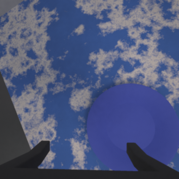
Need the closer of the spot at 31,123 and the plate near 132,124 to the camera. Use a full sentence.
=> Of the spot at 31,123 and the plate near 132,124, nearest the camera position is the plate near 132,124.
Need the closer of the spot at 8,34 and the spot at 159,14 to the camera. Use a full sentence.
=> Of the spot at 8,34 and the spot at 159,14, nearest the camera position is the spot at 159,14.
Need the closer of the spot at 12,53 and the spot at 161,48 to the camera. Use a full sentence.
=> Of the spot at 12,53 and the spot at 161,48, nearest the camera position is the spot at 161,48.
